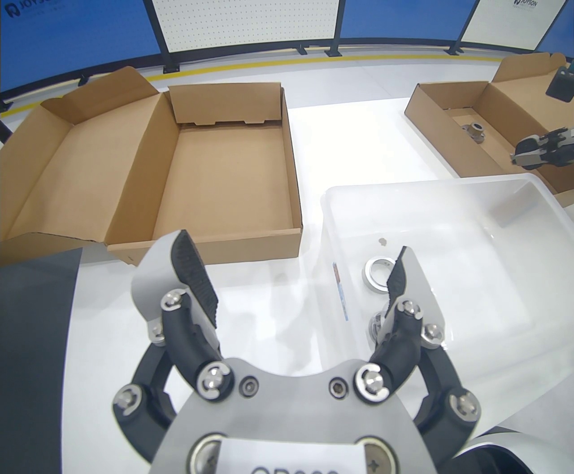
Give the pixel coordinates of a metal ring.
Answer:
[377, 274]

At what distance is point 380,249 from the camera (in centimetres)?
29.5

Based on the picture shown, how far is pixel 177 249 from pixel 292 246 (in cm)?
17.1

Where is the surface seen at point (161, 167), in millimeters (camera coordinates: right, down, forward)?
(-195, -117, 345)

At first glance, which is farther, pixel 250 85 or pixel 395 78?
pixel 395 78

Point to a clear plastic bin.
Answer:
(528,252)

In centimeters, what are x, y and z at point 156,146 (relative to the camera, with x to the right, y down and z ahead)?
(-20.1, -14.8, 33.8)

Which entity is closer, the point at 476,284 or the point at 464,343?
the point at 464,343

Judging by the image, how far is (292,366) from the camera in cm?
22.7

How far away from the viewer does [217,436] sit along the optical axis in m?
0.05

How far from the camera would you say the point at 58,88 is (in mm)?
1194

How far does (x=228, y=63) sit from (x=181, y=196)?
1.64m

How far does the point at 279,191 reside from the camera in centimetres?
34.1

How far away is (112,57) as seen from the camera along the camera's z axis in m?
1.22

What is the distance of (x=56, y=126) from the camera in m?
0.35

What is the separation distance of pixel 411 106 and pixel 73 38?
71.92 inches

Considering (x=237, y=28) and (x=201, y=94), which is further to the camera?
(x=237, y=28)

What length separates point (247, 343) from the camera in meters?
0.24

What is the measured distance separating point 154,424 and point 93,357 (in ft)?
0.83
